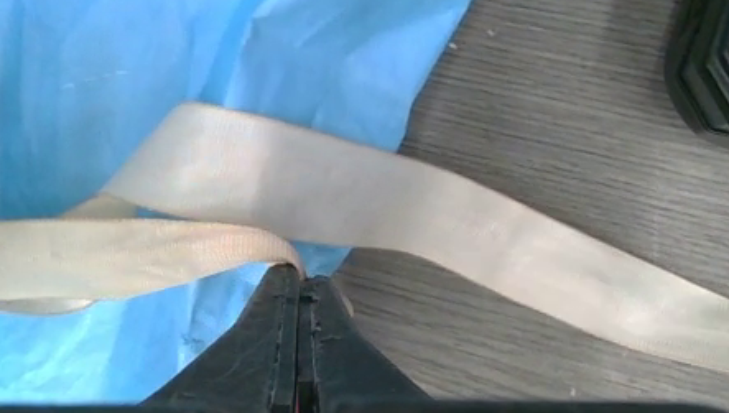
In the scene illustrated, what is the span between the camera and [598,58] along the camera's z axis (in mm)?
217

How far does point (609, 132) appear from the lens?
0.712 ft

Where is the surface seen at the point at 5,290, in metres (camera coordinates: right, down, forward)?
(-0.097, 0.023, 0.185)

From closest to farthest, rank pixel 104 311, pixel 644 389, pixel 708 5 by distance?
1. pixel 708 5
2. pixel 104 311
3. pixel 644 389

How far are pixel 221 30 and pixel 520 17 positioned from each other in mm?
92

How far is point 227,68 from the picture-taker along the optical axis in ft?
0.591

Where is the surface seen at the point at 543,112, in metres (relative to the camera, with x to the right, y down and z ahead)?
(0.054, -0.028, 0.219)

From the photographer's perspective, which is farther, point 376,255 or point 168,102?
point 376,255

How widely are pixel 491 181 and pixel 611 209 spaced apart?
0.036 m

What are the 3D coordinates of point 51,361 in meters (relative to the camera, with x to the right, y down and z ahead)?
(-0.091, 0.045, 0.200)

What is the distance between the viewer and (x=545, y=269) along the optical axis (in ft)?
0.699

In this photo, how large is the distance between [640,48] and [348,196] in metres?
0.099

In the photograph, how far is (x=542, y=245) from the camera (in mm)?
212

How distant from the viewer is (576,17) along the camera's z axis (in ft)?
0.712

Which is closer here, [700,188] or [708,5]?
[708,5]

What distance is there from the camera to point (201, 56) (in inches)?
7.34

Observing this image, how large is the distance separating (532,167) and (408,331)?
0.064 m

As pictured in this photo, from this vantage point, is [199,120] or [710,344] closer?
[199,120]

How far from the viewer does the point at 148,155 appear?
0.609 ft

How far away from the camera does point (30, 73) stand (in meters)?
0.190

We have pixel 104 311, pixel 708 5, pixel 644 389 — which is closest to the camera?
pixel 708 5

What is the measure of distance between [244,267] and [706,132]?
12.2 cm

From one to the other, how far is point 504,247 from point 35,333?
0.455ft
